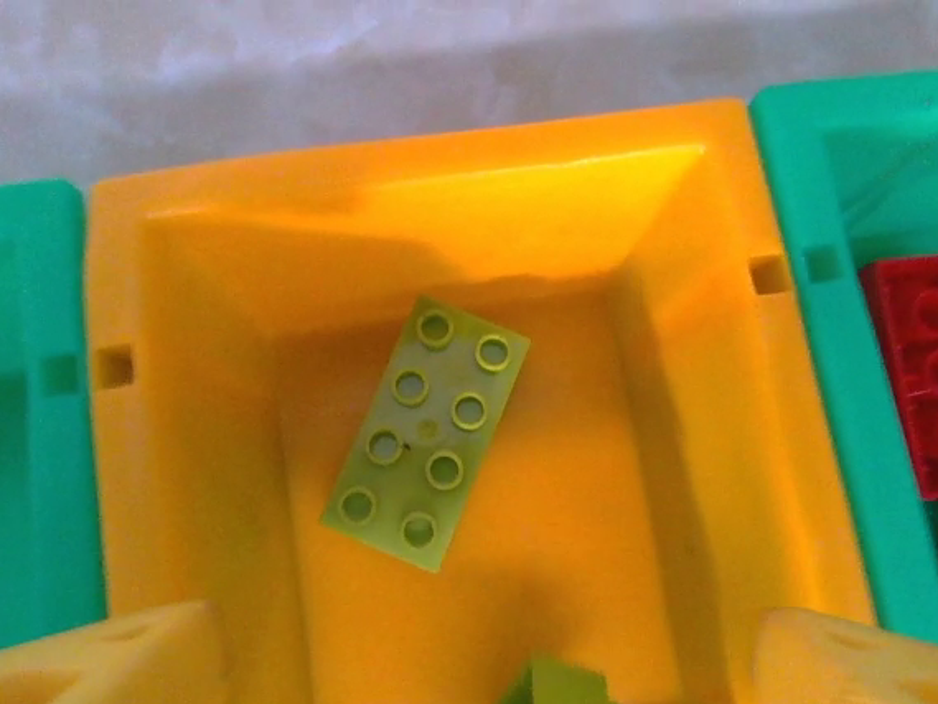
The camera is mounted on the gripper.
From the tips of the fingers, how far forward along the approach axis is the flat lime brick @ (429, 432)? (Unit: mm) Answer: 73 mm
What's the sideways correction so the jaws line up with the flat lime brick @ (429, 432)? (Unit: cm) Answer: 1.5 cm left
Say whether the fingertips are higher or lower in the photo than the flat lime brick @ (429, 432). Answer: lower
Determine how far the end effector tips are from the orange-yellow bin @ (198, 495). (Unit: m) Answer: 0.059 m
